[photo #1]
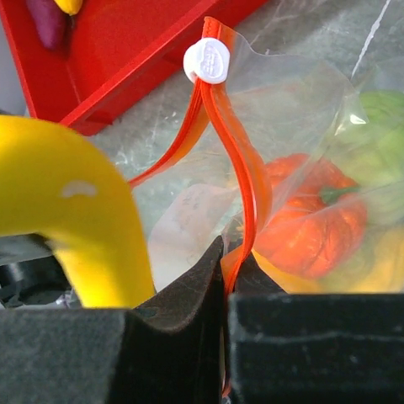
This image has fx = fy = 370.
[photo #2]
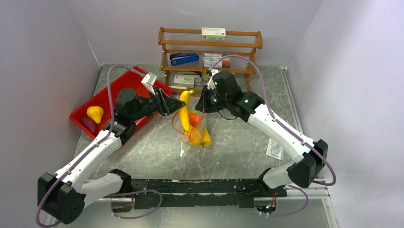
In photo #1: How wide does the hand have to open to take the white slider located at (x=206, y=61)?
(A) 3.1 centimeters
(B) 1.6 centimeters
B
